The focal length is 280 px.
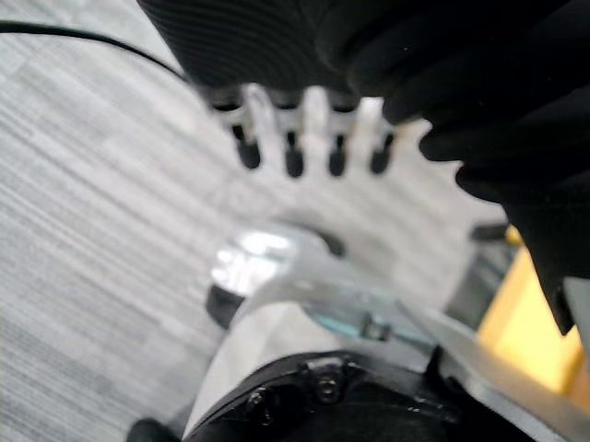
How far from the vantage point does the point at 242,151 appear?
0.553ft

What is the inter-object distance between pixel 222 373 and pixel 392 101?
124mm

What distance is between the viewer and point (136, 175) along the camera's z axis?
1.556 feet

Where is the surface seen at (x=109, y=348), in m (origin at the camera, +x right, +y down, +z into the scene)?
(-0.327, 0.203, 0.470)

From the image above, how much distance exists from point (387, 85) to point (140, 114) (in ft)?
1.735

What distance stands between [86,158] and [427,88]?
22.12 inches

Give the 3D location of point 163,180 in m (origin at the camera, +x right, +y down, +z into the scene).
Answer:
(-0.241, -0.085, 0.482)

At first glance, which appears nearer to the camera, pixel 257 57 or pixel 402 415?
pixel 402 415

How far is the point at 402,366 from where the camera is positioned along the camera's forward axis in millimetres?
82

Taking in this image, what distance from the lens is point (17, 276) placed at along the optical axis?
1.448 feet

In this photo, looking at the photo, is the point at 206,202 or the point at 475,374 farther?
the point at 206,202

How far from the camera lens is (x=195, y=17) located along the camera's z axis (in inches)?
2.82

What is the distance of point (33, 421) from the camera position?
44.3 centimetres

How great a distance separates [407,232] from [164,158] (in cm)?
48.7

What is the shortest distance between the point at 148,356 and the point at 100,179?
12.40 inches

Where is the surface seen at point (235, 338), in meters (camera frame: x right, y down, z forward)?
(-0.033, 0.053, 0.135)

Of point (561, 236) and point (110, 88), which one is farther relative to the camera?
point (110, 88)

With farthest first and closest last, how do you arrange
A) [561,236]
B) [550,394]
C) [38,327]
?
[38,327]
[550,394]
[561,236]

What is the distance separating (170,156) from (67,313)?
0.310 meters

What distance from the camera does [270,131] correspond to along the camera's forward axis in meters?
0.527

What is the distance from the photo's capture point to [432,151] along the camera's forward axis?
8.2 cm

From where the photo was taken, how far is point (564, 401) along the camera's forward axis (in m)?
0.083

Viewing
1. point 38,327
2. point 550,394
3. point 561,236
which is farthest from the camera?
point 38,327
